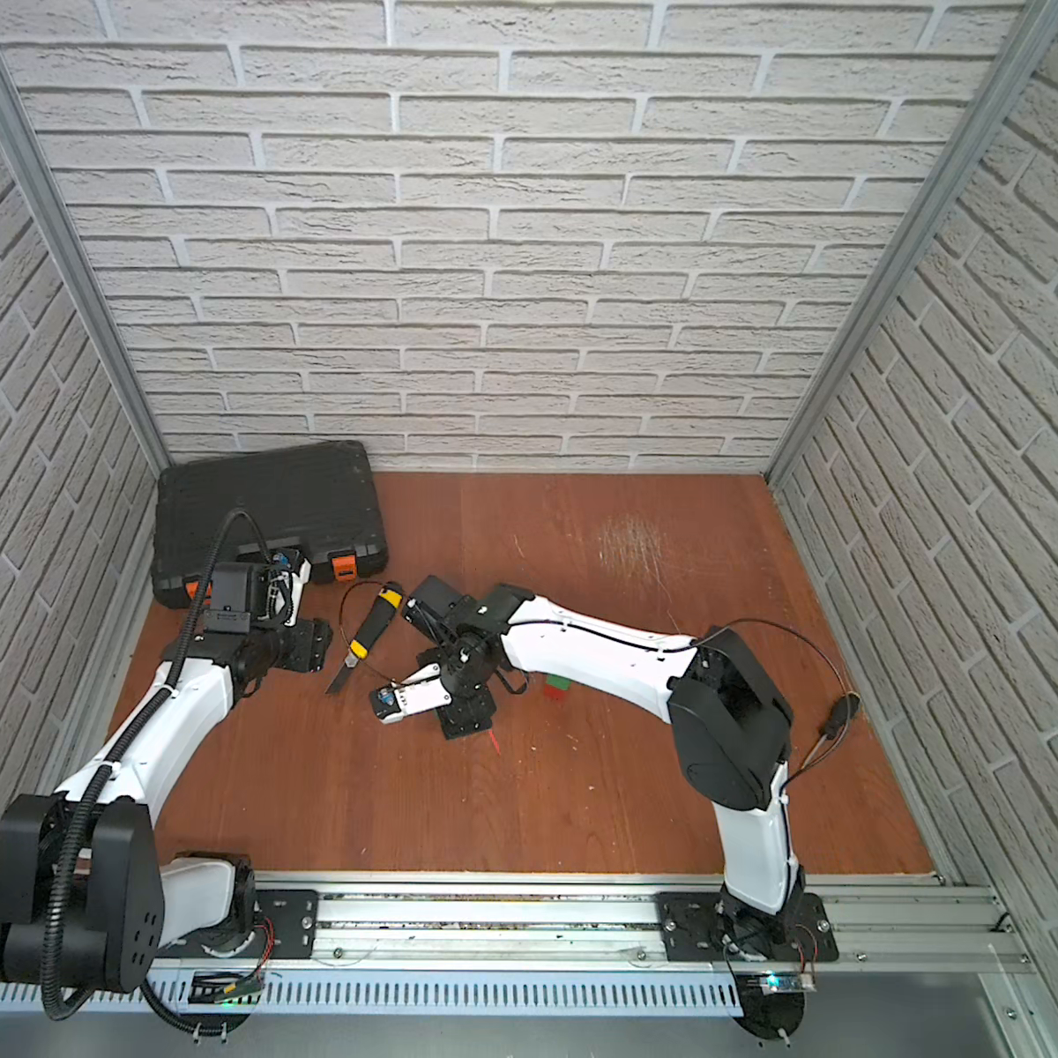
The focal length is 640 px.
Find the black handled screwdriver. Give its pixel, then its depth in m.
(848, 703), 0.910 m
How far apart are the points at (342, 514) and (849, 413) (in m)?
0.86
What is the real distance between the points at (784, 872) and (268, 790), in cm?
61.1
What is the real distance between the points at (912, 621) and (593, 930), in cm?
62.0
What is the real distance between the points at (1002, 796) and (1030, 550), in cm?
30.1
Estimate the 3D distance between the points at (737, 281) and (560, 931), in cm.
94.3
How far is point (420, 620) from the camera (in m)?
0.73
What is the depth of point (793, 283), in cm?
98.2
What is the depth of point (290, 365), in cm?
109.6
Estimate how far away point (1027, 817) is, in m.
0.73
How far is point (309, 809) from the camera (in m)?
0.84
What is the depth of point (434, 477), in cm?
123.5
